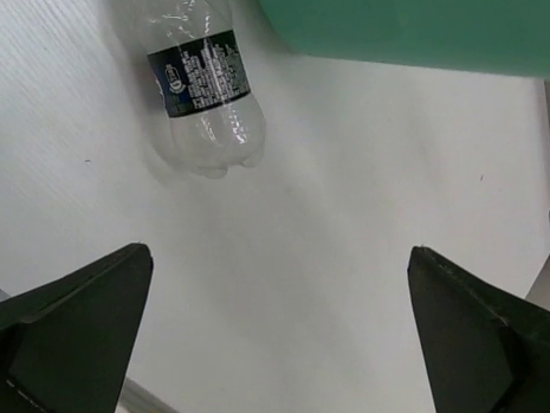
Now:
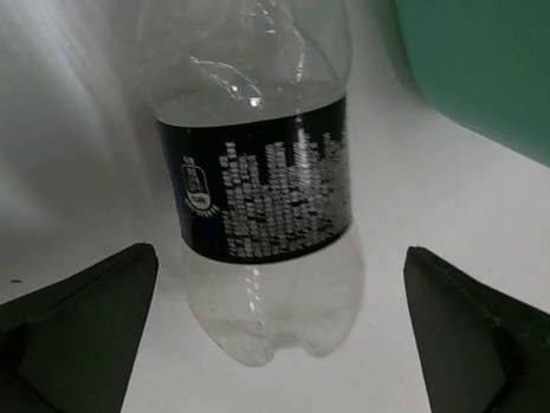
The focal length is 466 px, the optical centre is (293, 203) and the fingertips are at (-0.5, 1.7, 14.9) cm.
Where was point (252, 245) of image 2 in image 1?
[204, 100]
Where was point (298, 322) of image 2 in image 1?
[235, 147]
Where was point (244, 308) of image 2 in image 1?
[206, 140]
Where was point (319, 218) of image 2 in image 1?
[232, 83]
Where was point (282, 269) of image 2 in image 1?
[220, 111]
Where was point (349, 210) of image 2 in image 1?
[247, 83]
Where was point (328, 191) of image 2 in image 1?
[233, 71]
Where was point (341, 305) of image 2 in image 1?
[256, 137]
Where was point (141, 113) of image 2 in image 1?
[138, 62]
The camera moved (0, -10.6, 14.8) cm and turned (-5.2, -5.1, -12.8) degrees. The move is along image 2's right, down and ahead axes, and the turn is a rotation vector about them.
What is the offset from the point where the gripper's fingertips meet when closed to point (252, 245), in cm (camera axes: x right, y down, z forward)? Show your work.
Same point in image 1: (204, 100)
Lens distortion: small
With the camera's turn undone = (204, 100) rotated by (5.2, 5.1, 12.8) degrees = (274, 43)
Shift in y = 43 - 245 = -202 px
Pixels from centre = 43 - 203 = -160 px
Depth = (focal length × move down - pixels from centre × move ahead) / shift = (466 × (-10.6) - (-160) × 14.8) / (-202) = (-4939.6 - (-2368)) / (-202) = -2571.6 / (-202) = 12.7 cm
Right of the camera = (x - centre x) × depth / focal length = (252 - 293) × 12.7 / 466 = -1.1 cm
Down from the camera = (y - centre y) × depth / focal length = (245 - 203) × 12.7 / 466 = 1.1 cm
Offset = (right, down, depth) - fingertips = (-1.1, 1.1, 12.7) - (-0.5, 1.7, 14.9) = (-0.6, -0.6, -2.2) cm
Would the fingertips close on that exact spot? no
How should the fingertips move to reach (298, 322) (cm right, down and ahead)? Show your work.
Same point in image 1: (235, 147)
Lens distortion: small
With the camera's turn undone = (235, 147) rotated by (5.2, 5.1, 12.8) degrees = (295, 97)
Shift in y = 97 - 322 = -225 px
Pixels from centre = 97 - 203 = -106 px
Depth = (focal length × move down - pixels from centre × move ahead) / shift = (466 × (-10.6) - (-106) × 14.8) / (-225) = (-4939.6 - (-1568.8)) / (-225) = -3370.8 / (-225) = 15.0 cm
Right of the camera = (x - centre x) × depth / focal length = (298 - 293) × 15.0 / 466 = 0.2 cm
Down from the camera = (y - centre y) × depth / focal length = (322 - 203) × 15.0 / 466 = 3.8 cm
Offset = (right, down, depth) - fingertips = (0.2, 3.8, 15.0) - (-0.5, 1.7, 14.9) = (0.7, 2.1, 0.1) cm
Would the fingertips close on that exact spot? maybe
